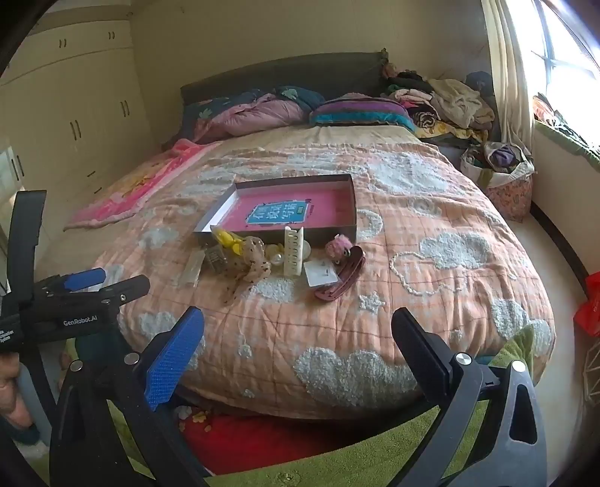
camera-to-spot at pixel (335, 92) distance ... 175.4 cm
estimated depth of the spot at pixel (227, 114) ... 127.9 cm
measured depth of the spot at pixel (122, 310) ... 33.7 cm
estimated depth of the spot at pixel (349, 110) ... 116.0 cm
